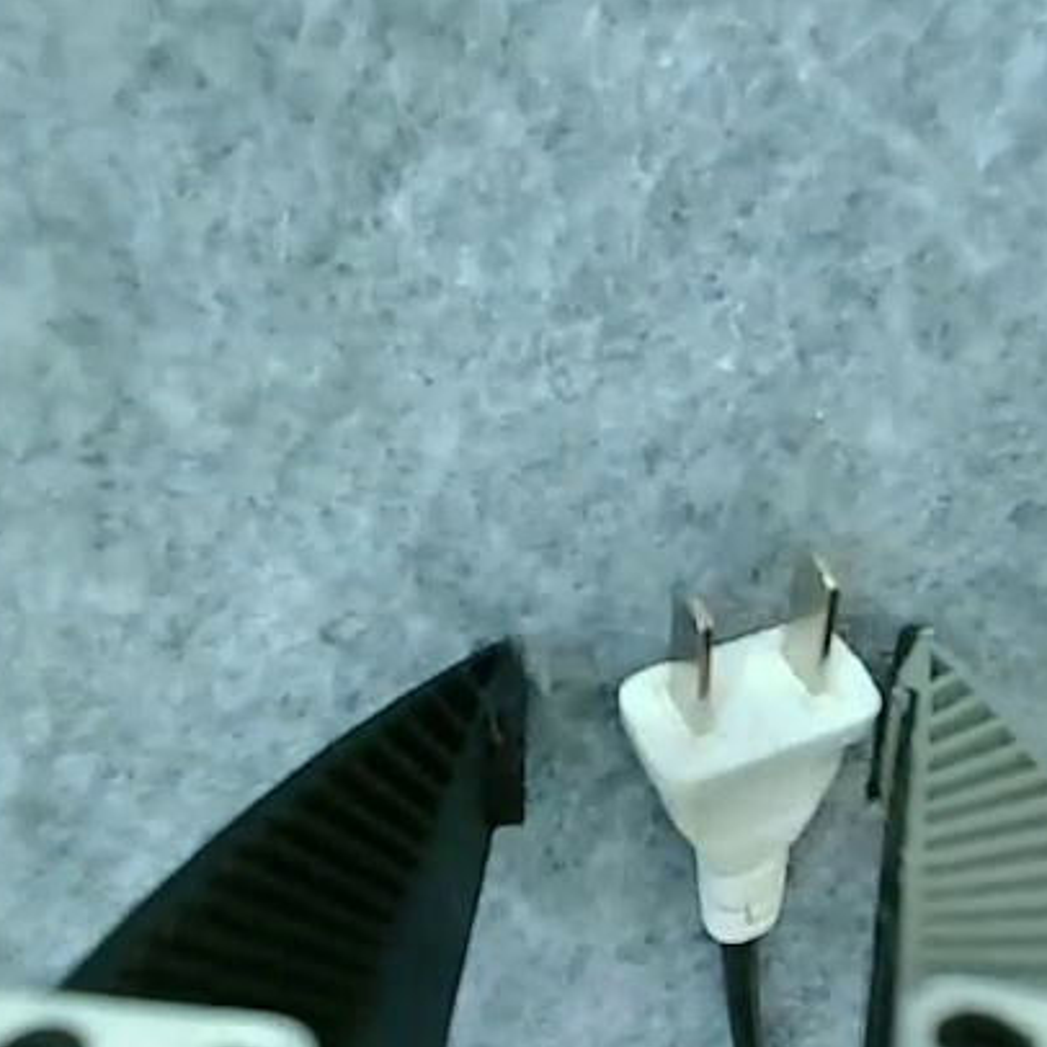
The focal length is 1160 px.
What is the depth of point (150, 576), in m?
0.104
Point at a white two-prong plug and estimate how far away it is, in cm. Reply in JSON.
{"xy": [751, 733], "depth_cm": 11.5}
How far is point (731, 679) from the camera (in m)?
0.117
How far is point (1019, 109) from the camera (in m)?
0.096
